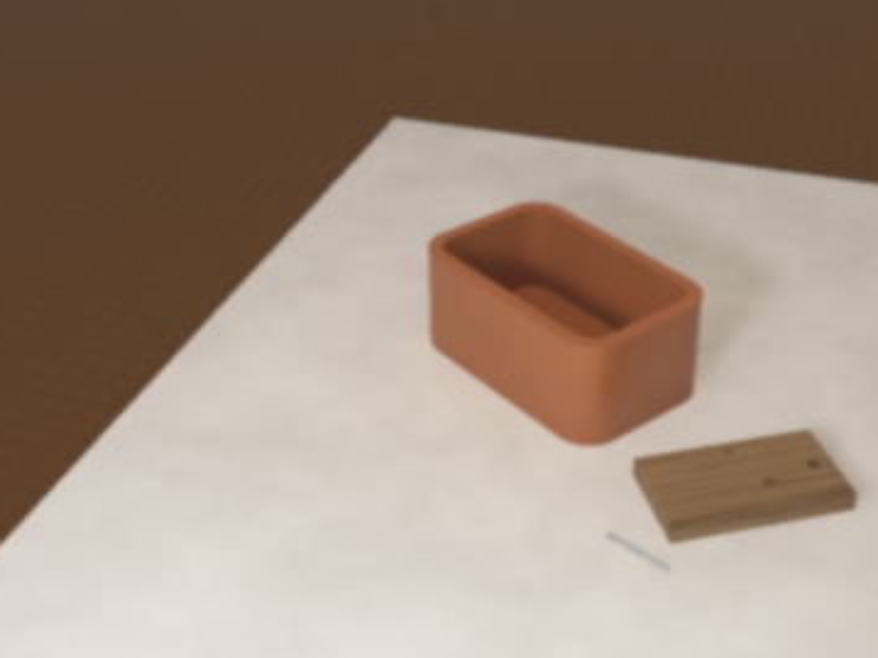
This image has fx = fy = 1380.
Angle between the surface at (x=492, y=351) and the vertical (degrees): 0
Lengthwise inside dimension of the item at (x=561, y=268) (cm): 13
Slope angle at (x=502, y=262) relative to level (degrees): 90
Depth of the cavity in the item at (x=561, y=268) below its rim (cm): 5
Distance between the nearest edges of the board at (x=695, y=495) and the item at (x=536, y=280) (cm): 3
